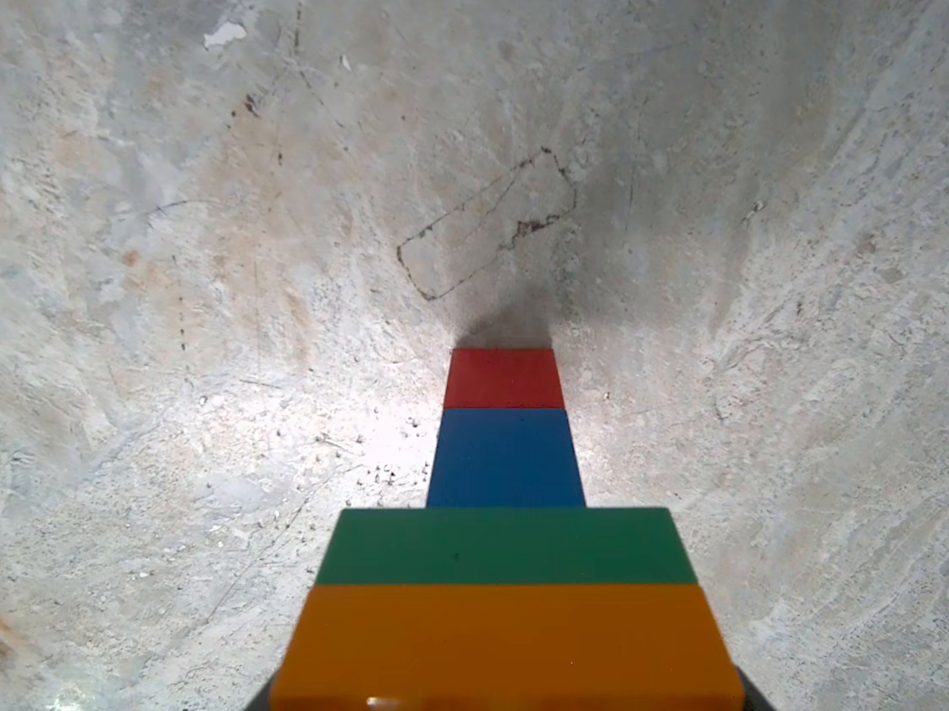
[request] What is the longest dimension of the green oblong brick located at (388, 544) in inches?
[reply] 2.4
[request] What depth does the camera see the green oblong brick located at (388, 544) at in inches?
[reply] 4.0
